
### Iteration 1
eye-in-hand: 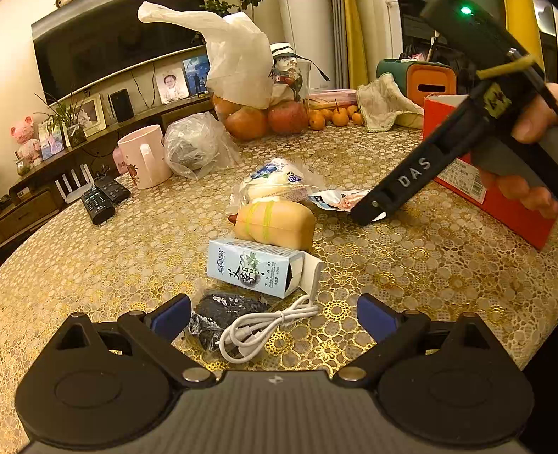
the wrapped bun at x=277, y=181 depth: 10.8in
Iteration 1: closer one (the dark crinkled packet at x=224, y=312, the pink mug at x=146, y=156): the dark crinkled packet

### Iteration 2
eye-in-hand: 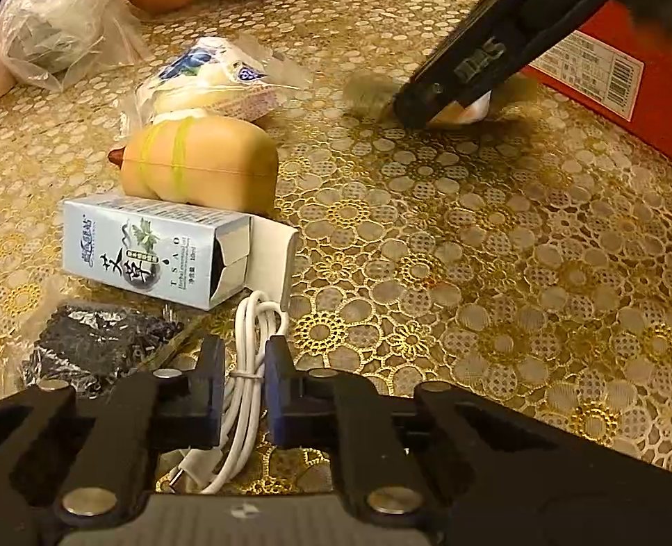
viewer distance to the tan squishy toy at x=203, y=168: 7.7in
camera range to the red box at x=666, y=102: 9.3in
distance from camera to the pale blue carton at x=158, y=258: 6.9in
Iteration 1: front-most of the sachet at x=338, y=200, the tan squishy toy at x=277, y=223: the tan squishy toy
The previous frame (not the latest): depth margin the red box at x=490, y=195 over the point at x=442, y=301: 2.3in
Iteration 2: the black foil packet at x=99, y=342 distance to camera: 6.4in
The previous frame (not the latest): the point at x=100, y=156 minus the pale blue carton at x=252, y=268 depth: 49.3in
